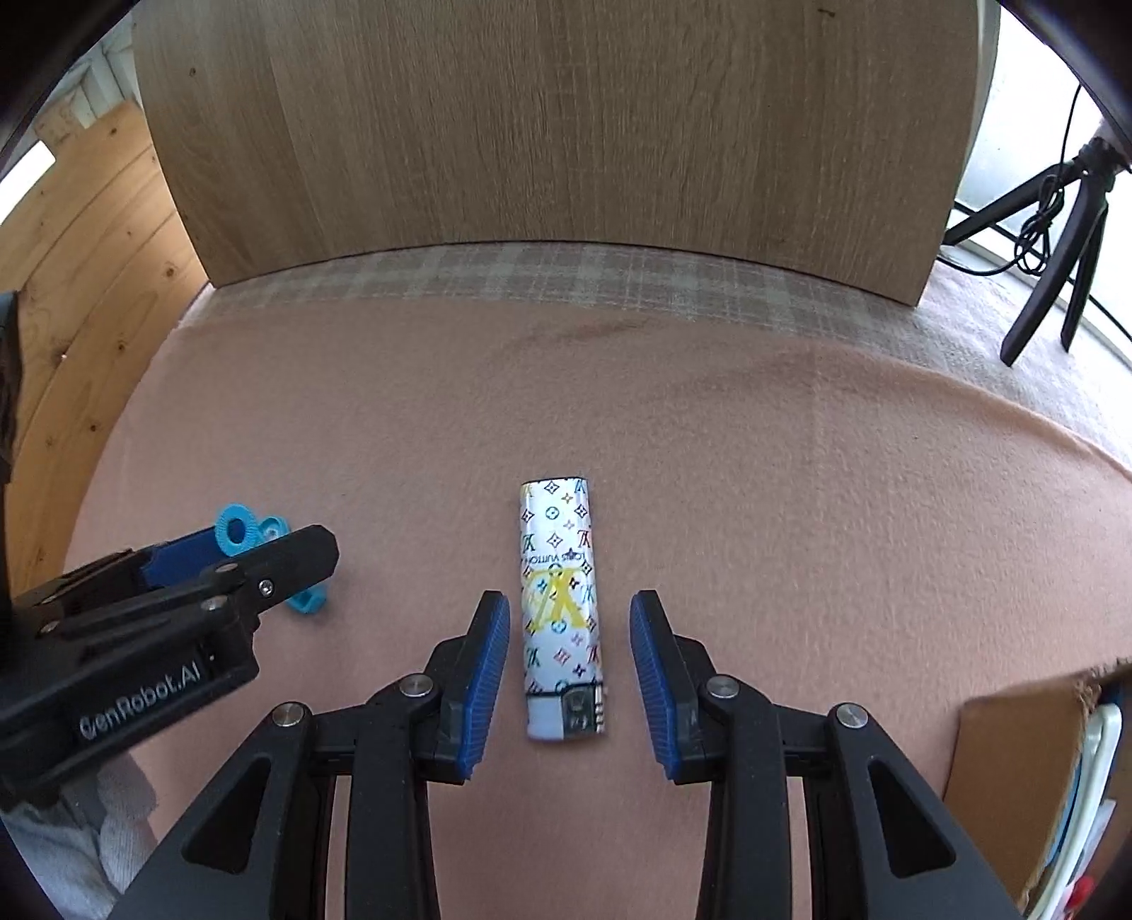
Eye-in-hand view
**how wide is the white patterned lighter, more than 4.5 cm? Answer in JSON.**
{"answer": false}

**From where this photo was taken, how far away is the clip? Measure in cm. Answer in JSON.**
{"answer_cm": 13.3}

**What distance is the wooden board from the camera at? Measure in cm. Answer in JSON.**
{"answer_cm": 16.5}

